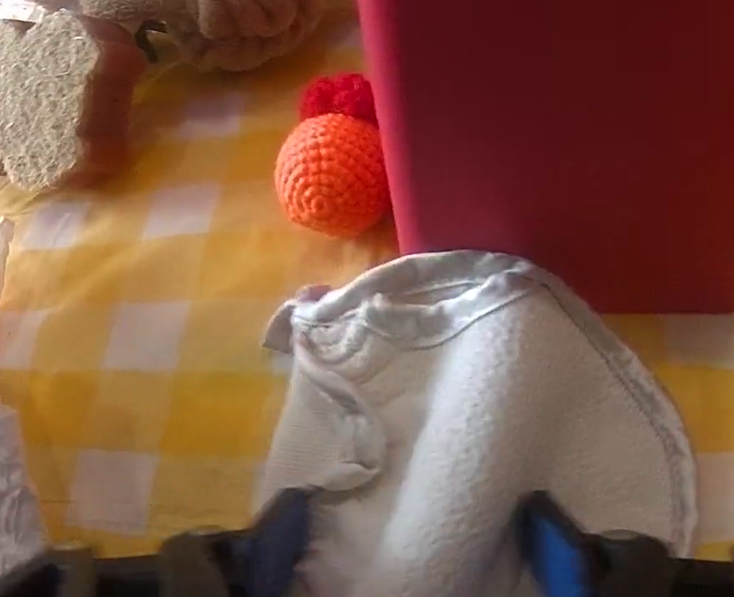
What's the as-the-crow-flies distance from point 162,159 to the orange crocheted ball at 331,174? Give it in inches. Answer "absent" if you can't see it.
3.7
